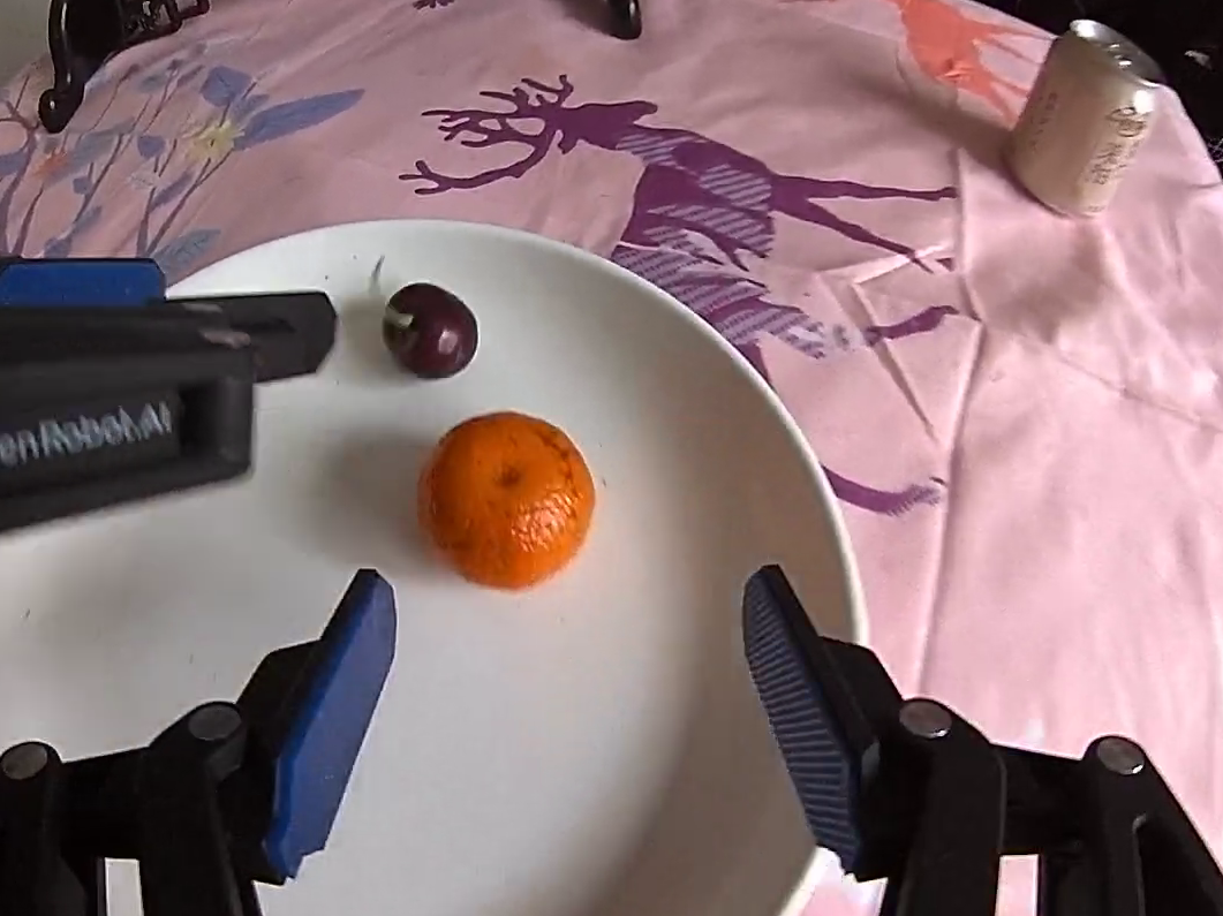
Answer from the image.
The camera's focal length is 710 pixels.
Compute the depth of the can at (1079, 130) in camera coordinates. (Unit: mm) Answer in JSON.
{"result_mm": 252}
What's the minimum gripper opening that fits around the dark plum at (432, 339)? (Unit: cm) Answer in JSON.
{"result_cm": 2.9}
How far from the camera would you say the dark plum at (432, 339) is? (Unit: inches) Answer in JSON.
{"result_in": 8.2}
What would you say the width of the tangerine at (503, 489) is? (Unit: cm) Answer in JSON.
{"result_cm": 4.4}
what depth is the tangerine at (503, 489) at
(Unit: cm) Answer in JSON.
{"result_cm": 16.8}
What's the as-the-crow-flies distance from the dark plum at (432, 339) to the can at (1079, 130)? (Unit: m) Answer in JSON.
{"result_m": 0.301}
